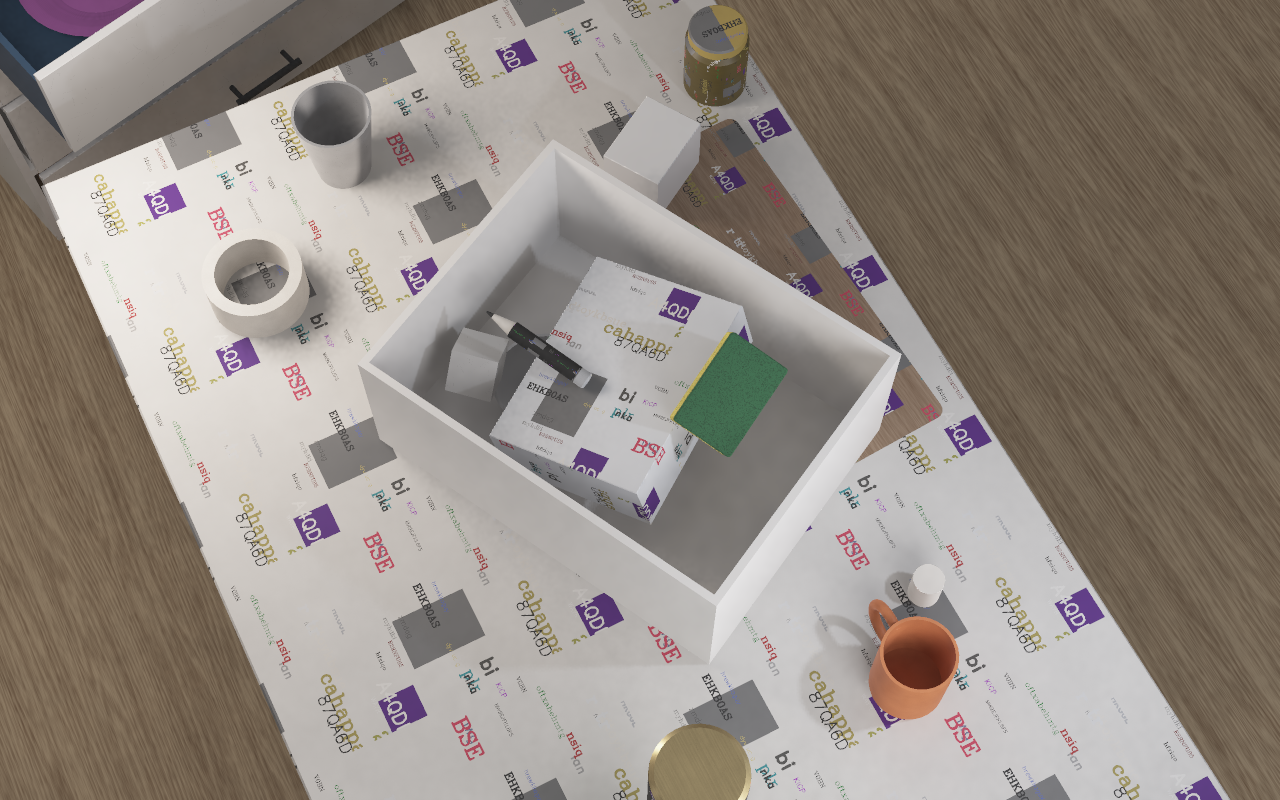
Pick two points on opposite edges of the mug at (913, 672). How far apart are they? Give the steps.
Physical size: about 9.7 cm
Edge pixels: (913, 617), (914, 718)
Size in the image = sqrt((914 - 913)^2 + (718 - 617)^2) = 101 px
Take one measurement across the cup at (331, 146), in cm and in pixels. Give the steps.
Physical size: about 10.9 cm
Edge pixels: (331, 80), (331, 185)
Size in the image = 185 - 80 = 105 px
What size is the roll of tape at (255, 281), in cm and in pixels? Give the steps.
Physical size: about 11.3 cm
Edge pixels: (235, 232), (276, 333)
Size in the image = sqrt((276 - 235)^2 + (333 - 232)^2) = 109 px
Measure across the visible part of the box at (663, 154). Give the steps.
Physical size: about 8.8 cm
Edge pixels: (623, 129), (691, 171)
Size in the image = sqrt((691 - 623)^2 + (171 - 129)^2) = 80 px
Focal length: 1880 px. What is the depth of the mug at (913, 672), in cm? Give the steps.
Distance = focal length * physical size / size in the image = 1880 * 9.7 / 101 = 180.6 cm
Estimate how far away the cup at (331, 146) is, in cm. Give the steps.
Distance = focal length * physical size / size in the image = 1880 * 10.9 / 105 = 195.2 cm
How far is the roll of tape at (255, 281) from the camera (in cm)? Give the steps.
Distance = focal length * physical size / size in the image = 1880 * 11.3 / 109 = 194.9 cm
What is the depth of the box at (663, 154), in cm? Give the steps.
Distance = focal length * physical size / size in the image = 1880 * 8.8 / 80 = 206.8 cm
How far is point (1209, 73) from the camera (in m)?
2.884
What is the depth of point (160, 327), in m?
1.929
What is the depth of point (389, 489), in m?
1.854
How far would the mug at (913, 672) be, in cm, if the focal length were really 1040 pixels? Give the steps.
Distance = focal length * physical size / size in the image = 1040 * 9.7 / 101 = 99.9 cm
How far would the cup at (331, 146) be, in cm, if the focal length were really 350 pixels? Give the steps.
Distance = focal length * physical size / size in the image = 350 * 10.9 / 105 = 36.3 cm
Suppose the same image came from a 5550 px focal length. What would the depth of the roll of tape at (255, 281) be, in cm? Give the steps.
Distance = focal length * physical size / size in the image = 5550 * 11.3 / 109 = 575.4 cm
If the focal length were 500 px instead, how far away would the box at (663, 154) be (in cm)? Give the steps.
Distance = focal length * physical size / size in the image = 500 * 8.8 / 80 = 55.0 cm
